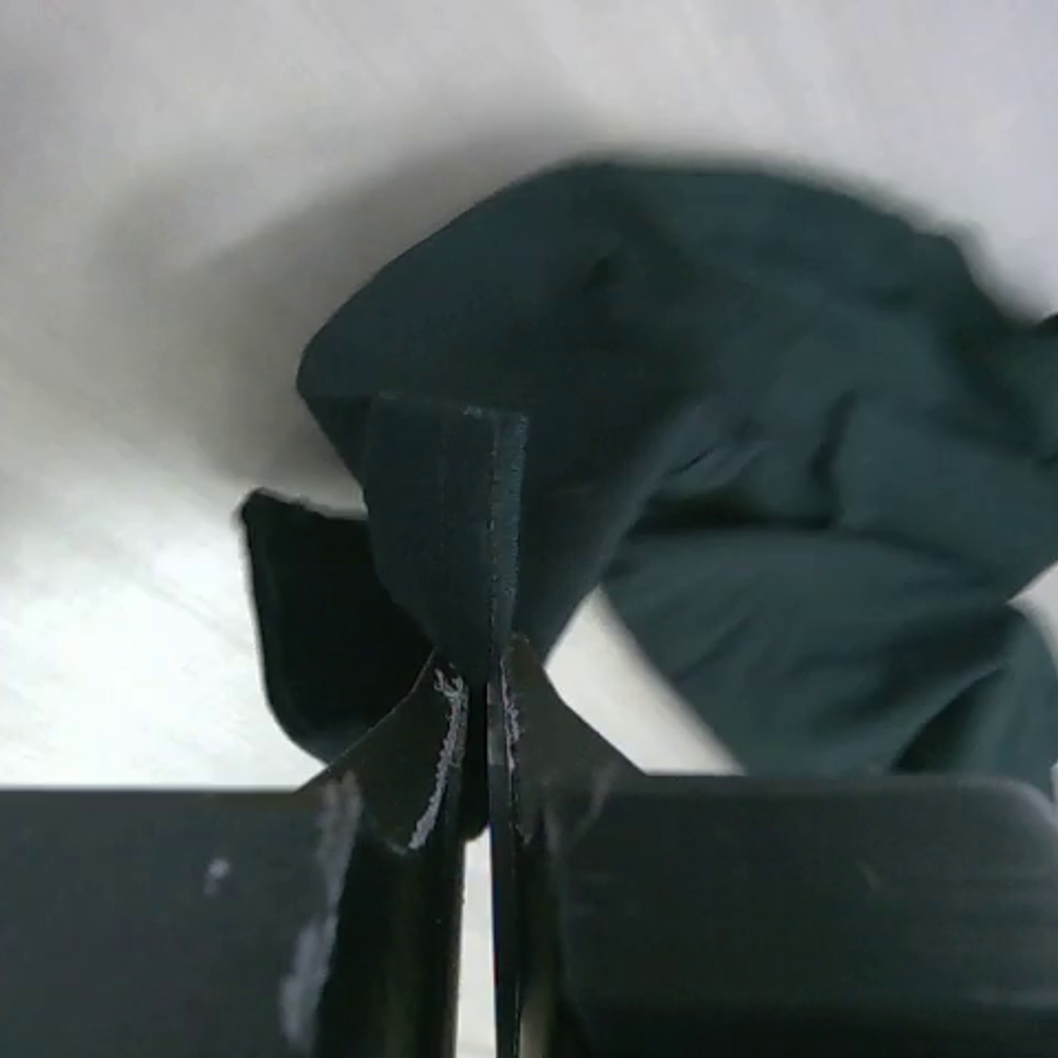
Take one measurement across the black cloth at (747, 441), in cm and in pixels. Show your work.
Physical size ≈ 18.3 cm
Endpoints: (638, 642), (877, 207)
Size in pixels = √((877 - 638)² + (642 - 207)²) = 496 px
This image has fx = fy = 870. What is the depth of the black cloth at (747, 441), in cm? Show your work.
Depth = focal length × physical size / size in pixels = 870 × 18.3 / 496 = 32.1 cm
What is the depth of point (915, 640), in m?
0.38
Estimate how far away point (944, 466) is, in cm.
36.1
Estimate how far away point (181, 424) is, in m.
0.23
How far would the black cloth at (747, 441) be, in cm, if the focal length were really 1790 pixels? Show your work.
Depth = focal length × physical size / size in pixels = 1790 × 18.3 / 496 = 66.0 cm
